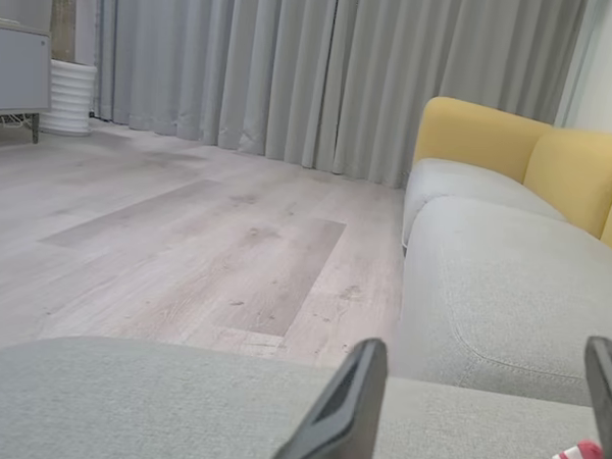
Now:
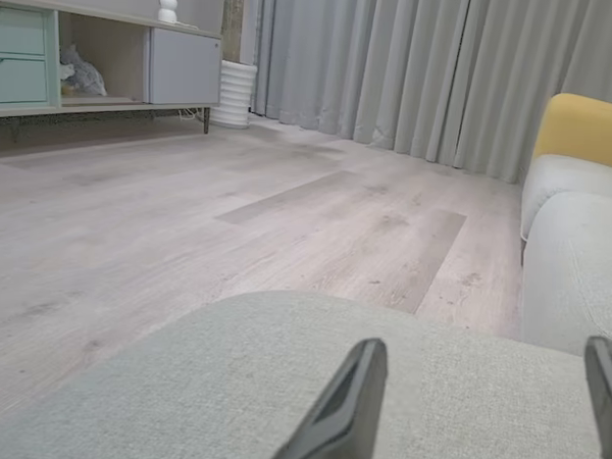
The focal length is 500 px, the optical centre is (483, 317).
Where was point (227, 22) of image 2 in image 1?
[58, 17]
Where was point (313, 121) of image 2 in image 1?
[170, 126]
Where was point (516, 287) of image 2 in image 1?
[399, 297]
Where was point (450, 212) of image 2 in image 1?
[327, 221]
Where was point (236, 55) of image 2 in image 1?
[70, 54]
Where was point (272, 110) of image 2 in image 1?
[120, 115]
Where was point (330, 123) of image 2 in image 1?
[190, 128]
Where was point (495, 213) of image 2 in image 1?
[377, 220]
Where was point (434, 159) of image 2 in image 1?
[310, 165]
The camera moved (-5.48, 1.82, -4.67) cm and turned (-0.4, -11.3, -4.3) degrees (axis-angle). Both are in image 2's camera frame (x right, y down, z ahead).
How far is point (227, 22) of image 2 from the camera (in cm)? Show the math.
Match in image 1: (58, 17)
Lens distortion: too large to triangulate
Depth ≈ 274.9 cm
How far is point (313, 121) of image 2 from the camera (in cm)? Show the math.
Match in image 1: (170, 126)
Lens distortion: too large to triangulate
Depth ≈ 355.3 cm
